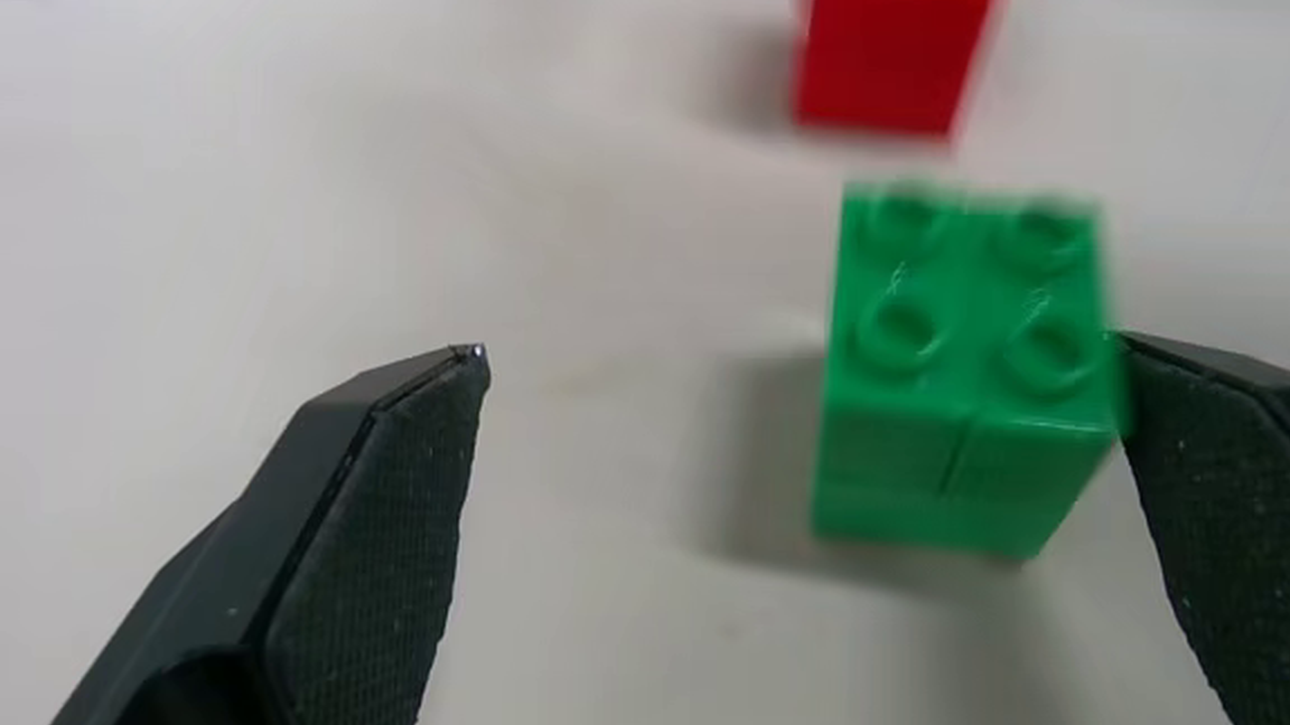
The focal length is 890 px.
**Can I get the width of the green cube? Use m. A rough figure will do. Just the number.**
0.03

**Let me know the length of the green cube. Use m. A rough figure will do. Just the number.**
0.05

